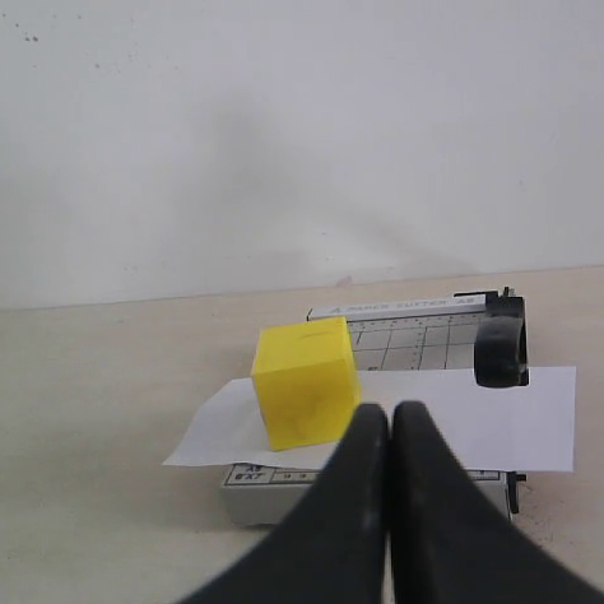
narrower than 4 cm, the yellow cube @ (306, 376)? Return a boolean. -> false
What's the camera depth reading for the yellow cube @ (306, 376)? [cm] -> 39.2 cm
